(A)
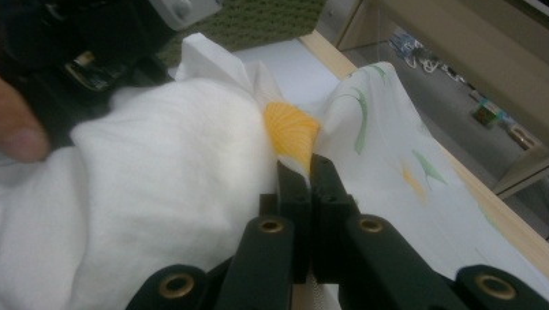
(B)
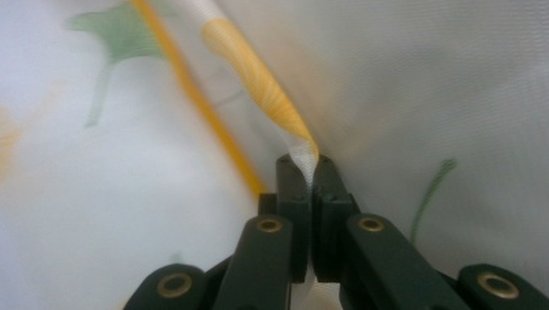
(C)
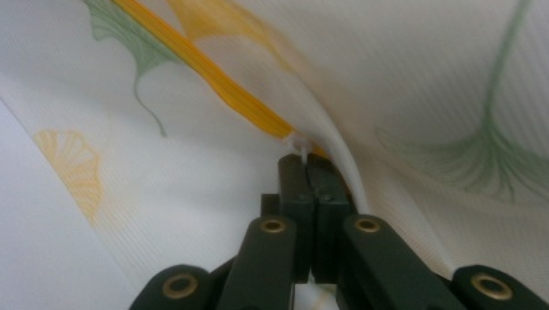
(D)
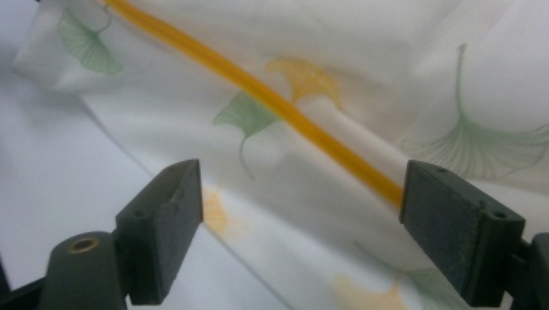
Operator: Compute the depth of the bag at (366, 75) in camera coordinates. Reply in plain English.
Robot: Roughly 150 mm.
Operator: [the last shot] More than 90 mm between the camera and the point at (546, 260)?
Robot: No.
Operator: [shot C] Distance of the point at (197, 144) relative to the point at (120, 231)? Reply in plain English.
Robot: They're about 56 mm apart.
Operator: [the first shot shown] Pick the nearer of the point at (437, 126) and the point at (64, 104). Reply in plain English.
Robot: The point at (64, 104) is the nearer one.
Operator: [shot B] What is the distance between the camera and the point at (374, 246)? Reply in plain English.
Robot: Its depth is about 62 mm.
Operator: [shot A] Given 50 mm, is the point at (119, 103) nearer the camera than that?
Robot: No.
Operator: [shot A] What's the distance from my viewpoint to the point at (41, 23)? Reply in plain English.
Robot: I'd say 111 mm.
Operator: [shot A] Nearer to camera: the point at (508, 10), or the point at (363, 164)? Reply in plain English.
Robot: Should be the point at (363, 164).
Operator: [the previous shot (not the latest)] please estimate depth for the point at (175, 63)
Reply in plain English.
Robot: Roughly 126 mm.
